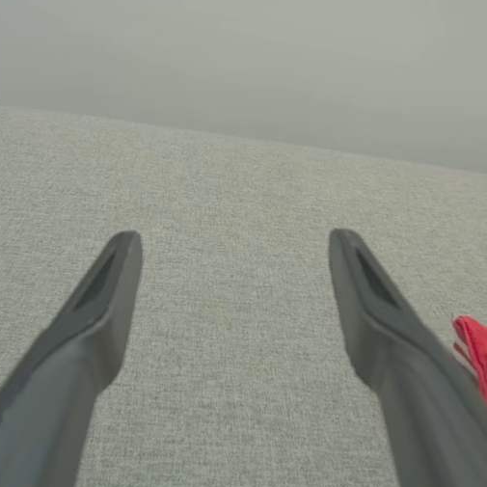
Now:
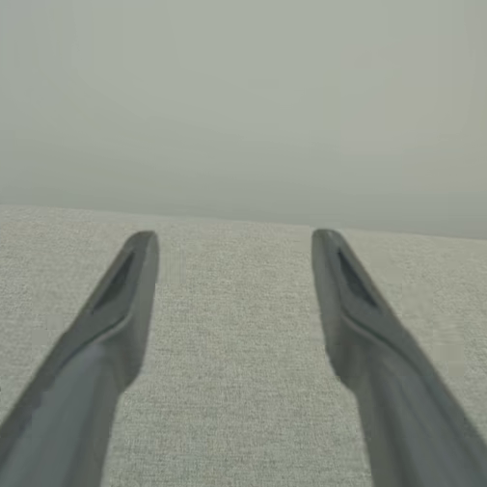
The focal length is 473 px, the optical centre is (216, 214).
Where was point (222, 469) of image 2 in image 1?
[257, 358]
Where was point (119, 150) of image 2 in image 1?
[131, 63]
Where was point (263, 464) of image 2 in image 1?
[297, 356]
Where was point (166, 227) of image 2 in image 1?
[185, 137]
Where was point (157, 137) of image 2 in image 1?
[173, 50]
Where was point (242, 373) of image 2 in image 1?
[273, 275]
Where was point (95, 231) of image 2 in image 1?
[116, 136]
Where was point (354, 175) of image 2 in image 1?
[372, 105]
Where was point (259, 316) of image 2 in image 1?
[287, 225]
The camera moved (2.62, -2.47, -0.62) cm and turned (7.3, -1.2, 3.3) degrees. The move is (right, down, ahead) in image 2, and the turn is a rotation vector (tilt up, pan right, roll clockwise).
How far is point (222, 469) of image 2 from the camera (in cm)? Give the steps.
In image 1: (257, 358)
Lens distortion: small
With the camera's turn undone = (257, 358) rotated by (-7.3, 1.2, -3.3) degrees = (280, 424)
Parallax in x = 280 - 222 = 58 px
Pixels from centre = 280 - 216 = 64 px
Depth = (focal length × move right - pixels from centre × move ahead) / parallax = (473 × 2.62 - 64 × (-0.62)) / 58 = (1239.26 - (-39.68)) / 58 = 1278.94 / 58 = 22.1 cm
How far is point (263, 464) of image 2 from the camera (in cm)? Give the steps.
In image 1: (297, 356)
Lens distortion: small
With the camera's turn undone = (297, 356) rotated by (-7.3, 1.2, -3.3) degrees = (322, 420)
Parallax in x = 322 - 263 = 59 px
Pixels from centre = 322 - 216 = 106 px
Depth = (focal length × move right - pixels from centre × move ahead) / parallax = (473 × 2.62 - 106 × (-0.62)) / 59 = (1239.26 - (-65.72)) / 59 = 1304.98 / 59 = 22.1 cm
